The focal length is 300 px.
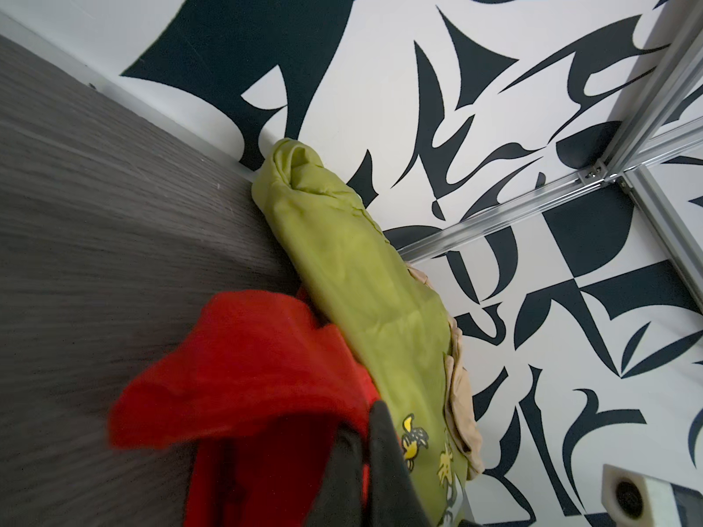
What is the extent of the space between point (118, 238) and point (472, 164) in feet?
1.35

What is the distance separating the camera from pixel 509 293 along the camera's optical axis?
0.56 meters

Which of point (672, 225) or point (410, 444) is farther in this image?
point (672, 225)

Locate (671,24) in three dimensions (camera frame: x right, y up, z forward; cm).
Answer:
(31.4, 21.9, 26.7)

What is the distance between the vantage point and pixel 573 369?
1.648 feet

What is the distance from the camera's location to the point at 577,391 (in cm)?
49.5

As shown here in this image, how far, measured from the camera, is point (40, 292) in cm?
10.7

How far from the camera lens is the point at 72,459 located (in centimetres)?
10.1

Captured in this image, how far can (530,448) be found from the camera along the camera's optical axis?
1.683 ft

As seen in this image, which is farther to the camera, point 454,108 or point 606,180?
point 606,180

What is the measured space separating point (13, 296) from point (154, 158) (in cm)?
9.4

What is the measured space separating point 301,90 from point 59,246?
0.18 m

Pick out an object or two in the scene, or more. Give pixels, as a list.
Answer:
- red cloth [250,366]

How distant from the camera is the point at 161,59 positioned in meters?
0.18

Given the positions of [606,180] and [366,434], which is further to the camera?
[606,180]

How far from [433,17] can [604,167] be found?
46.0cm

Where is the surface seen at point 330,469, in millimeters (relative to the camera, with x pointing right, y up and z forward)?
(-4, -43, 67)

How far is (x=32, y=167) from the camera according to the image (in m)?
0.12
